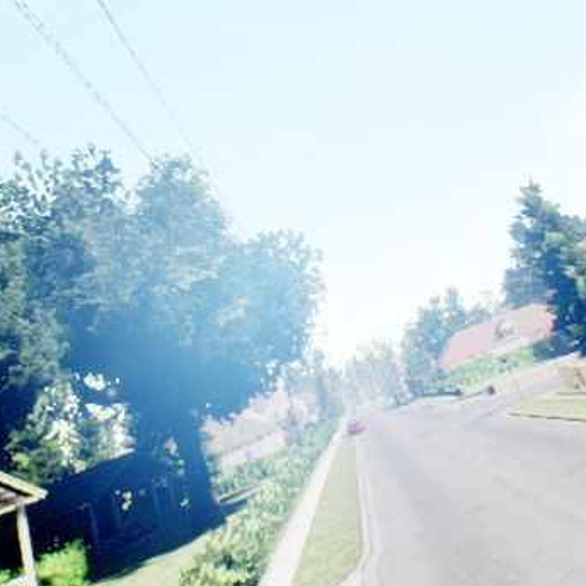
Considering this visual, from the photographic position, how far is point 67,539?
4174cm

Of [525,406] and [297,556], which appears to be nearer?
[297,556]

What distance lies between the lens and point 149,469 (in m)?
44.5

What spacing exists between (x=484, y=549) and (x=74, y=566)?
713 inches

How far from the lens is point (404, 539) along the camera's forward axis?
49.4 ft

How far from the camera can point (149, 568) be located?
27.6 m

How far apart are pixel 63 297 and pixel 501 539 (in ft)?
76.1

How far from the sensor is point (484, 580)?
10323mm

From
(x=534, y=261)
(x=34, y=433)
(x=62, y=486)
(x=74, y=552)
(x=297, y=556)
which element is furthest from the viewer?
(x=34, y=433)

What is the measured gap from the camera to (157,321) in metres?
23.8

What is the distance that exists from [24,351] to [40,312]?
210 centimetres

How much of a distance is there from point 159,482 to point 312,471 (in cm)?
2250

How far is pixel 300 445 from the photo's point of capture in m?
53.6

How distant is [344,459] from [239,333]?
17727 mm

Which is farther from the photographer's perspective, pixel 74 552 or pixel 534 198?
pixel 534 198

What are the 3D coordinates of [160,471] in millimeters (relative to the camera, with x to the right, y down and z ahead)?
(-10091, 13453, 45952)

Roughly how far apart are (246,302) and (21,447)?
40469 mm

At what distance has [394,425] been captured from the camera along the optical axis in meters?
56.1

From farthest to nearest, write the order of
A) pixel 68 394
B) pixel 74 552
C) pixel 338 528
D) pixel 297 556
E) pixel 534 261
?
pixel 534 261 → pixel 68 394 → pixel 74 552 → pixel 338 528 → pixel 297 556

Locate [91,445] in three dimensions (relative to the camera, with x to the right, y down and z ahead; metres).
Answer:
(-19.52, 14.37, 57.76)

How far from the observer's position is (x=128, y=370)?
30.1 m

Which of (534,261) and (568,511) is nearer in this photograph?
(568,511)

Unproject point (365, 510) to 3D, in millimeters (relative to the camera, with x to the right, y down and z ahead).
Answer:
(2705, 7615, 20832)
